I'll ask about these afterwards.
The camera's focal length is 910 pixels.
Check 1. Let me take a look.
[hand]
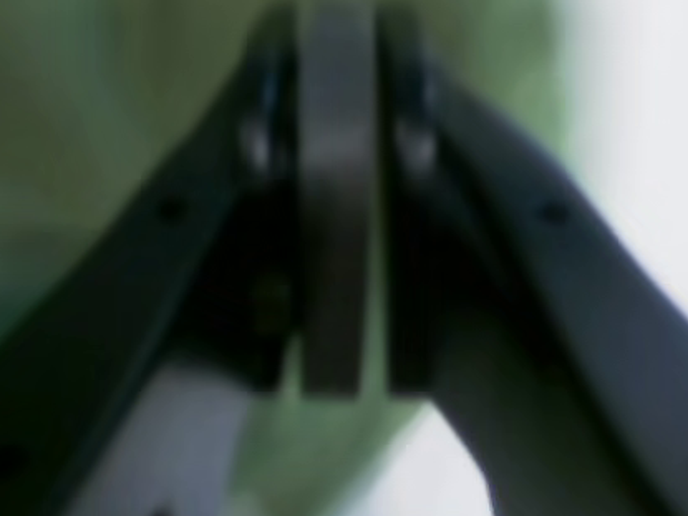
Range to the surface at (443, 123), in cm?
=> The camera is 9.3 centimetres from the surface at (443, 123).
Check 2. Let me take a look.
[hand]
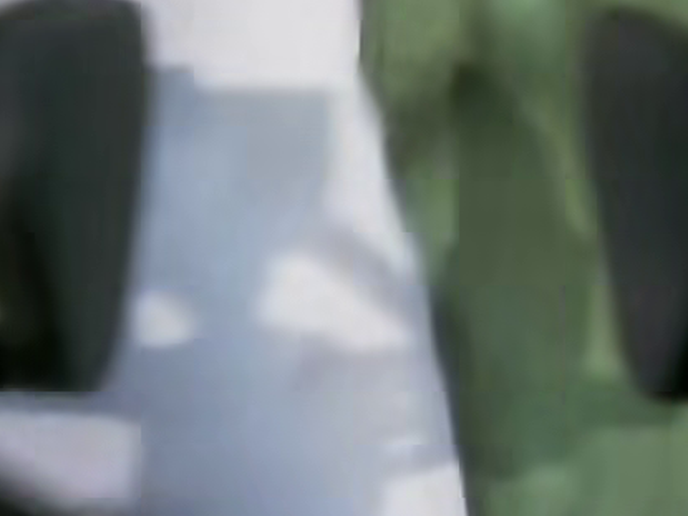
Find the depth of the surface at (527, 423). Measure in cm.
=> It's roughly 24.2 centimetres from the lens.
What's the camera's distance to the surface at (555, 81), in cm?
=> The depth is 21.6 centimetres.
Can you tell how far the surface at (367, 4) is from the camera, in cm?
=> 21.8 centimetres from the camera.
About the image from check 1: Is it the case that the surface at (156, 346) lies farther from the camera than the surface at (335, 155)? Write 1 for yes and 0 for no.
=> 0
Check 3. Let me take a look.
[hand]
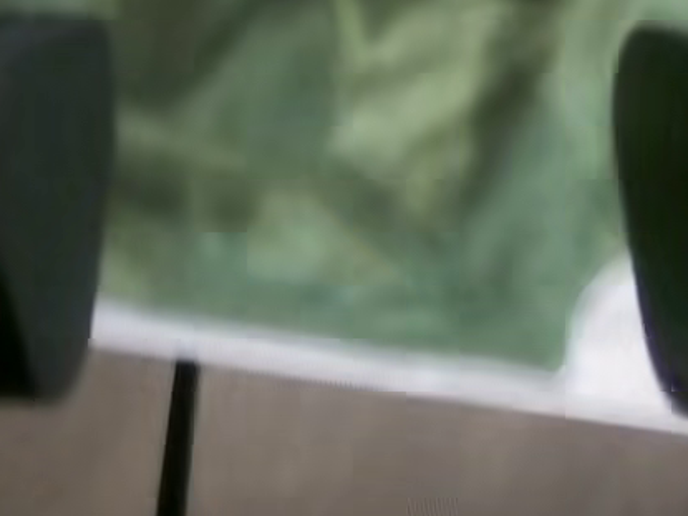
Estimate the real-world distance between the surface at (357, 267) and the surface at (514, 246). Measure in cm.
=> roughly 3.8 centimetres
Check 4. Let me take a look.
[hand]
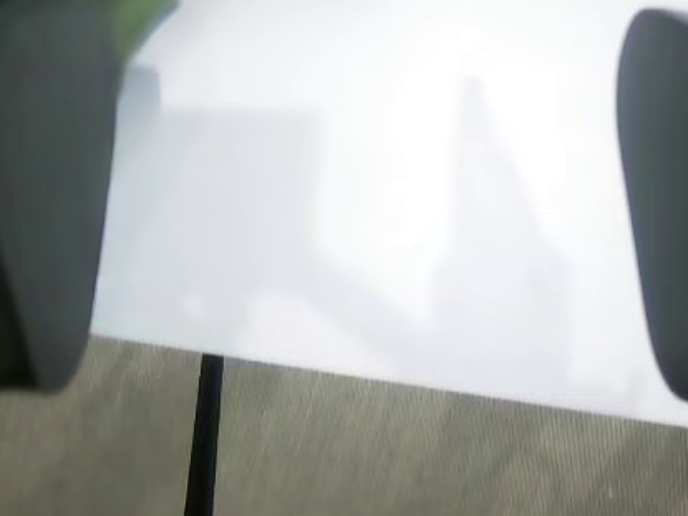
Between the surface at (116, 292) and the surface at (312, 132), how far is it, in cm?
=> I'd say 6.1 centimetres.
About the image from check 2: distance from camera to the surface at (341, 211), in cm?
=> 23.3 centimetres, roughly.
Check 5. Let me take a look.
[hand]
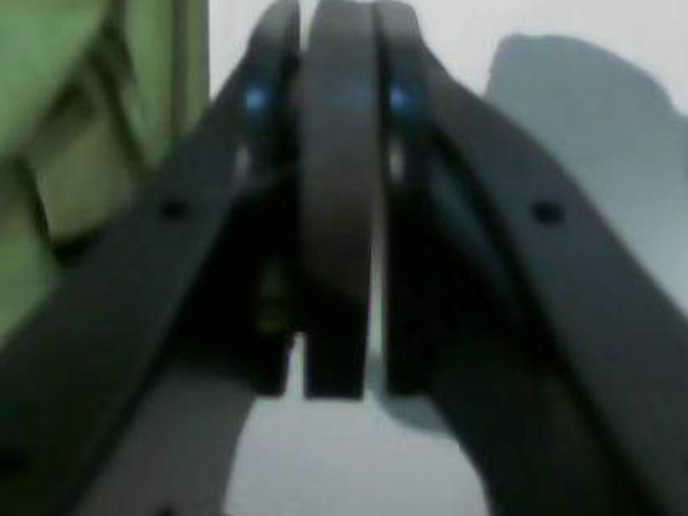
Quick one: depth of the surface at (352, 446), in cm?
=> 23.1 centimetres or so.
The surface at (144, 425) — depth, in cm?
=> It's roughly 6.8 centimetres from the lens.
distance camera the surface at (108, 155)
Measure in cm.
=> 23.3 centimetres, roughly.
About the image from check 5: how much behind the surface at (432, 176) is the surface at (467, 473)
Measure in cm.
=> 12.1 centimetres behind.
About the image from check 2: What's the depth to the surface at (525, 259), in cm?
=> Maybe 23.0 centimetres.
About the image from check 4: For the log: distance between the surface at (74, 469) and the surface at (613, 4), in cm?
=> About 92.8 centimetres apart.
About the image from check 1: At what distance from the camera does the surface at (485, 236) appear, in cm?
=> It's 8.3 centimetres away.
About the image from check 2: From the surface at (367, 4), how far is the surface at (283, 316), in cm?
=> They're about 8.4 centimetres apart.
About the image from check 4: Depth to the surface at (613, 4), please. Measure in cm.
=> 20.4 centimetres, roughly.
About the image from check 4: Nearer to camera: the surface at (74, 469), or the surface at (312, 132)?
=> The surface at (312, 132) is nearer.
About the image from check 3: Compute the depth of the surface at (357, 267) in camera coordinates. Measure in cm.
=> Close to 21.9 centimetres.
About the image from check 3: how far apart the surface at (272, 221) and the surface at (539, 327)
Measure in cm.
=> Just about 7.5 centimetres.
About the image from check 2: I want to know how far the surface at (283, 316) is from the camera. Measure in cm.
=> The camera is 24.3 centimetres from the surface at (283, 316).
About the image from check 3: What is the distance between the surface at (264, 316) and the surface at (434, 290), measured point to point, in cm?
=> Straight line: 4.2 centimetres.
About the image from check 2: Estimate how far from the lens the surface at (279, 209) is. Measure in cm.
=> It's roughly 23.5 centimetres from the lens.
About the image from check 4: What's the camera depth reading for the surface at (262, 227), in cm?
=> The depth is 21.8 centimetres.
